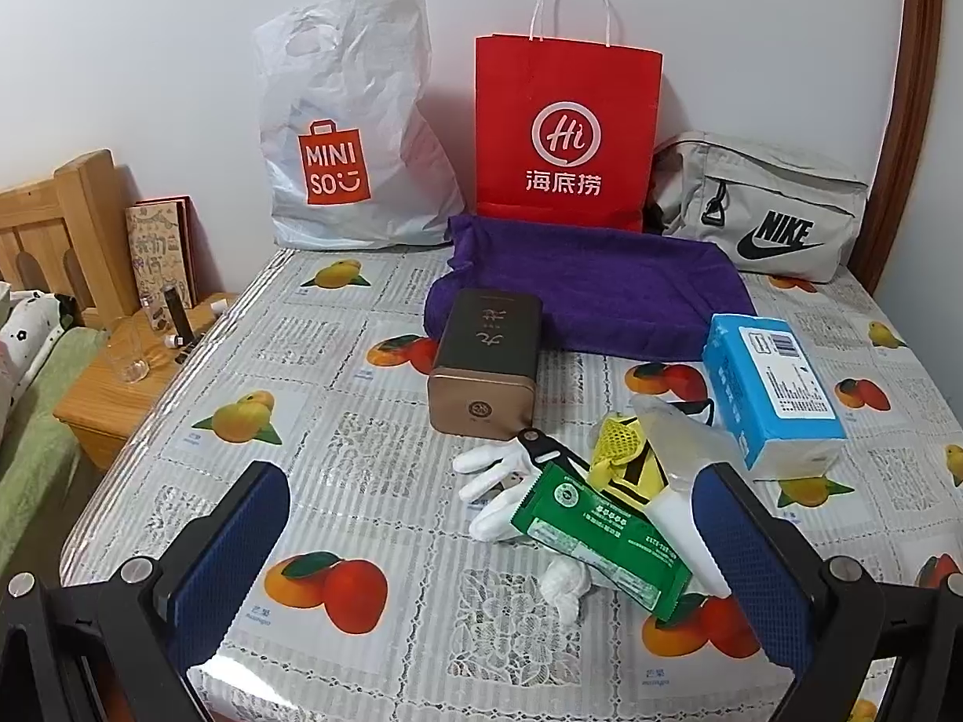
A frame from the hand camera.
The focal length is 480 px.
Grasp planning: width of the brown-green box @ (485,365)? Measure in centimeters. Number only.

7.8

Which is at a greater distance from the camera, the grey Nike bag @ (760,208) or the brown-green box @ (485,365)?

grey Nike bag

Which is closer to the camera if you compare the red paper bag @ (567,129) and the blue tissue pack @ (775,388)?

blue tissue pack

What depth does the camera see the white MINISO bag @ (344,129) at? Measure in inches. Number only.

19.3

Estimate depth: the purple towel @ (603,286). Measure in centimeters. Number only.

55.8

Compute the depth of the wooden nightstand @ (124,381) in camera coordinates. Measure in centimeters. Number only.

62.8

